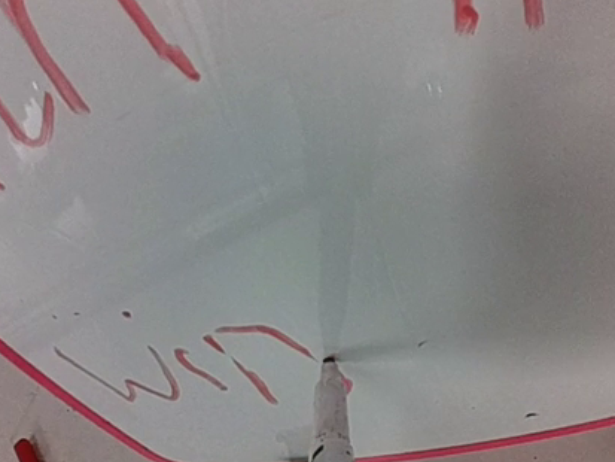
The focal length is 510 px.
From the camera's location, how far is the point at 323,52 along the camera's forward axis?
0.255ft

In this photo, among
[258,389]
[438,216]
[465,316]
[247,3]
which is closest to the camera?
[247,3]

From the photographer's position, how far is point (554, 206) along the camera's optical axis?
3.79 inches

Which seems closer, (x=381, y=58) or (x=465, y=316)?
(x=381, y=58)

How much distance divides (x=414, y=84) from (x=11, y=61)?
0.071 meters

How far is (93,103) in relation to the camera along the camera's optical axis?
8.5 centimetres

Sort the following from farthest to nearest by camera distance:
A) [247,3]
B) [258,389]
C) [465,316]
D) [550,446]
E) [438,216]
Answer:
[550,446]
[258,389]
[465,316]
[438,216]
[247,3]

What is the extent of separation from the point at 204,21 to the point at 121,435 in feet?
0.564

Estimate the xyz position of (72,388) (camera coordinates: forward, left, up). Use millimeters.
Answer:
(161, 83, -54)

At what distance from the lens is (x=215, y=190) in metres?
0.098

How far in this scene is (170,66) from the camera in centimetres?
8.0

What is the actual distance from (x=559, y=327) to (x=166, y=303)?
103 mm

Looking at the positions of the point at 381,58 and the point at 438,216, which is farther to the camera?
the point at 438,216

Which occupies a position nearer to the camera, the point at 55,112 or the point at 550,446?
the point at 55,112

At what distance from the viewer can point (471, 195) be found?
0.315 feet

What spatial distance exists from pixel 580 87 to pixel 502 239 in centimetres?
3.8

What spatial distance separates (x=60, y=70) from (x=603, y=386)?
0.177 meters

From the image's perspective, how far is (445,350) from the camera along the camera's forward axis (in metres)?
0.134

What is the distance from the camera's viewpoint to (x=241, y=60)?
0.260 ft

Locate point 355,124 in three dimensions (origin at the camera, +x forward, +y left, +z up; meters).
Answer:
(0.087, -0.008, 0.018)

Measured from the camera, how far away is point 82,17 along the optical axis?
0.073 metres

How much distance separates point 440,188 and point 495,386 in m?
0.083

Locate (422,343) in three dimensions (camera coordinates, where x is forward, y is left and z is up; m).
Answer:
(0.132, -0.030, -0.030)
